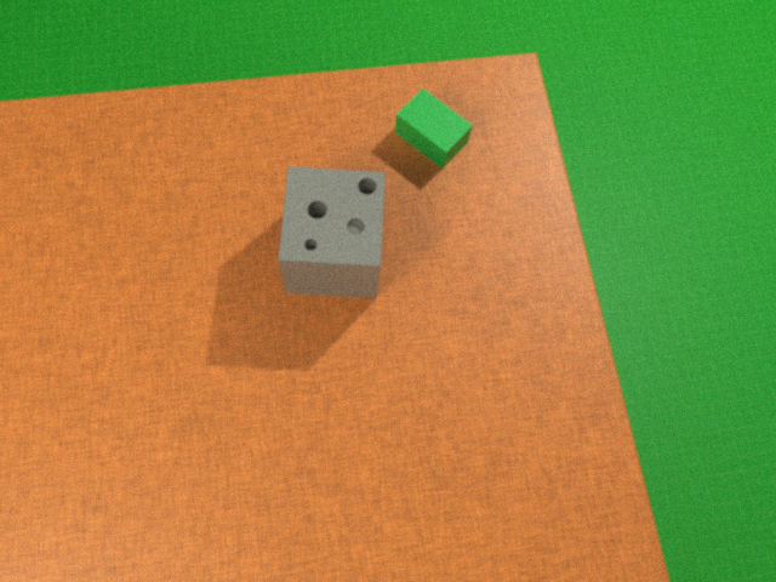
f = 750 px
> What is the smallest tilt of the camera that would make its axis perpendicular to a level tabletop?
20 degrees.
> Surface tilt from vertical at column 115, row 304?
90 degrees.
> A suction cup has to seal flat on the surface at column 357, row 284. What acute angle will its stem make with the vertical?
90 degrees.
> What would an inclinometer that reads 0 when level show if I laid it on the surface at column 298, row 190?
0 degrees.
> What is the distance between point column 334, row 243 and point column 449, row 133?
6 inches.
